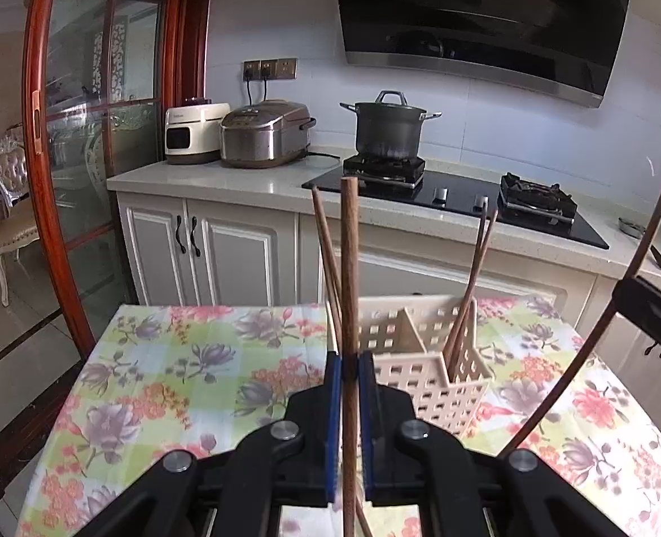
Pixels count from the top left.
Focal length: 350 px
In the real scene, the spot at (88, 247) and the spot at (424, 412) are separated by 142.6 centimeters, point to point.
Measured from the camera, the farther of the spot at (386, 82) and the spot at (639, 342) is the spot at (386, 82).
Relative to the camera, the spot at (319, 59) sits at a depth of 118.1 centimeters.
